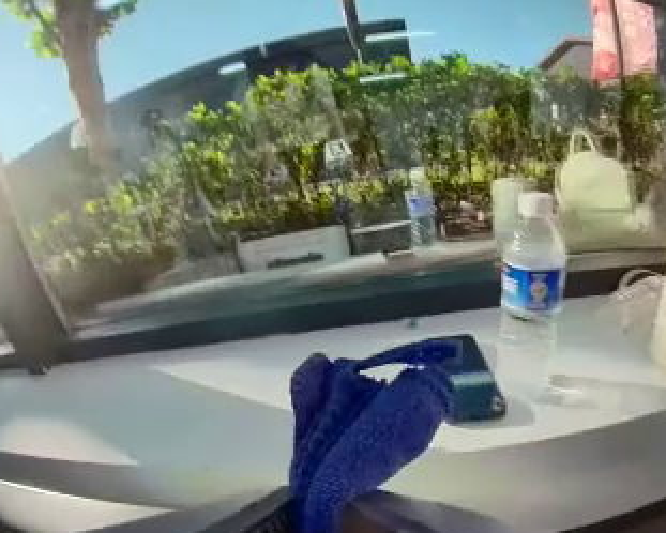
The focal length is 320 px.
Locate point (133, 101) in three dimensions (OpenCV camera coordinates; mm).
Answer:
(-381, -338, 558)

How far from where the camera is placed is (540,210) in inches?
11.50

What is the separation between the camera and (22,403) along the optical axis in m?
0.49

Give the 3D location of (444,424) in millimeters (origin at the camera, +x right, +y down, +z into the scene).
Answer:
(129, 176, 328)

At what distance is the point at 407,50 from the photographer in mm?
564

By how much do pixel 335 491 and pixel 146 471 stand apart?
38.9 cm

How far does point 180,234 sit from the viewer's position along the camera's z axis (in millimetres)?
644

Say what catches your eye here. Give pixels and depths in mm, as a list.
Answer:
- cloth (339, 461): 89 mm

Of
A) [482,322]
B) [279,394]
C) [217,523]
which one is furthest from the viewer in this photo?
[482,322]

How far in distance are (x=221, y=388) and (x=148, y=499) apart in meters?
0.20

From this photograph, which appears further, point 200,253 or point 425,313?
point 200,253

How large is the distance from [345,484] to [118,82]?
0.76 meters

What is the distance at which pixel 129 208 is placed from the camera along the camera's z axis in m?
0.62

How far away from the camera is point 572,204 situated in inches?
25.99

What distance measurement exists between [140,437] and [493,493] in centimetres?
48.6

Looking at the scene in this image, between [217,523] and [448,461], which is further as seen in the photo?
[448,461]

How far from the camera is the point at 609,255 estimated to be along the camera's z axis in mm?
571

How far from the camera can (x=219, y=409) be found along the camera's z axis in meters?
0.41
